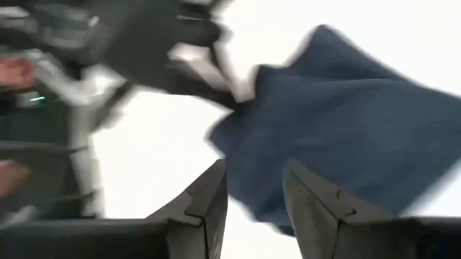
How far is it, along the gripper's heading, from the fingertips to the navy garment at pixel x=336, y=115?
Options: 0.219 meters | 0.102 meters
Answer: 0.102 meters
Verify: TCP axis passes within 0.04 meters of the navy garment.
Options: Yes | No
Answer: No
